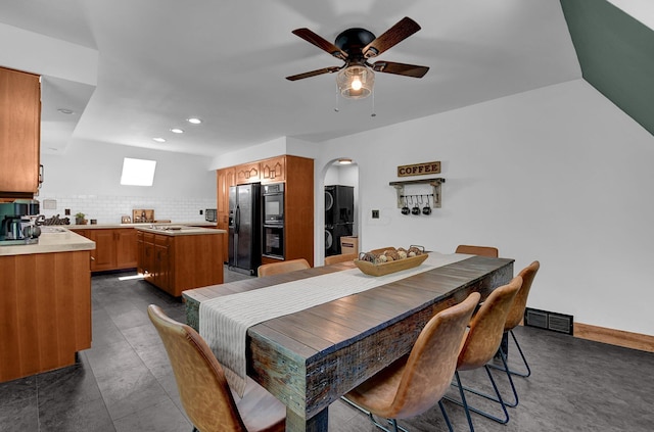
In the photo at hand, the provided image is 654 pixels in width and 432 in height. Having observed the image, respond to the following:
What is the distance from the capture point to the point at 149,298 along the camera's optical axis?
3.83m

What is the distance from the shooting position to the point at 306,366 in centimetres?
78

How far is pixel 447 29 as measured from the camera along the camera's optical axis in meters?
2.00

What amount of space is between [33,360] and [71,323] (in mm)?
290

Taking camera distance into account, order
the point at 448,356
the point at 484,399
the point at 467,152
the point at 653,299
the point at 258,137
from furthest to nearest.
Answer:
the point at 258,137, the point at 467,152, the point at 653,299, the point at 484,399, the point at 448,356

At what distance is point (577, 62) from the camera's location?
243 centimetres

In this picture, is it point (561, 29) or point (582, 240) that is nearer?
point (561, 29)

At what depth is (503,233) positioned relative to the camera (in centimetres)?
317

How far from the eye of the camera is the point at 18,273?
201 cm

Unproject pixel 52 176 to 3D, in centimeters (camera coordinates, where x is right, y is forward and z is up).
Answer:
(-483, 516, 70)

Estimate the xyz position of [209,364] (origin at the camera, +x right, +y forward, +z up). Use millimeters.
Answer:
(-335, 839, -424)

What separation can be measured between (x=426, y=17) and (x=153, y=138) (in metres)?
4.76

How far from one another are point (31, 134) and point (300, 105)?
2358 mm

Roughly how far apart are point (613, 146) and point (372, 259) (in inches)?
101

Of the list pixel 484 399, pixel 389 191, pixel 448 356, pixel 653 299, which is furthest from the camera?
pixel 389 191

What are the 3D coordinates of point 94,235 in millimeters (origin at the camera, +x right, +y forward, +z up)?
(-4004, 5051, -334)

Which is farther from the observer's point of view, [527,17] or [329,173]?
[329,173]

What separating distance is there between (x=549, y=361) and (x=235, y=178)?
18.2 ft

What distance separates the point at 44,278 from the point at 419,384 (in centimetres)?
259

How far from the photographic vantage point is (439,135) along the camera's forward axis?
366cm

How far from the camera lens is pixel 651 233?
2451 mm

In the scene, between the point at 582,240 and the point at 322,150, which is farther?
the point at 322,150

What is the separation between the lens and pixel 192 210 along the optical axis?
684 cm
